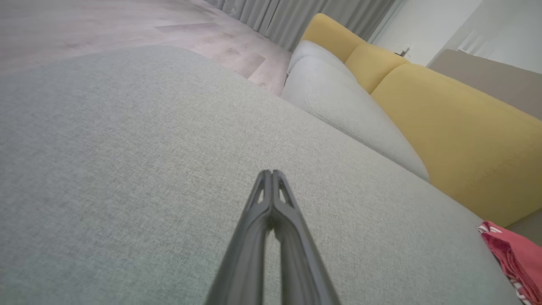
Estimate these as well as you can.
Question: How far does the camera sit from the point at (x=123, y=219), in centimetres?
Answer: 13.8 cm

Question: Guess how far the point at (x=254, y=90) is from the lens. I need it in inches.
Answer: 15.5 in

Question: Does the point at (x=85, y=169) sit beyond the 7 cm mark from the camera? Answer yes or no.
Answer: Yes

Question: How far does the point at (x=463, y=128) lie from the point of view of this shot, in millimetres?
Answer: 754 mm

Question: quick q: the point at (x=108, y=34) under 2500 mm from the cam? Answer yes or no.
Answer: Yes

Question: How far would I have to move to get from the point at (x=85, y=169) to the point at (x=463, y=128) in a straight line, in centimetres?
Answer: 106.3 cm

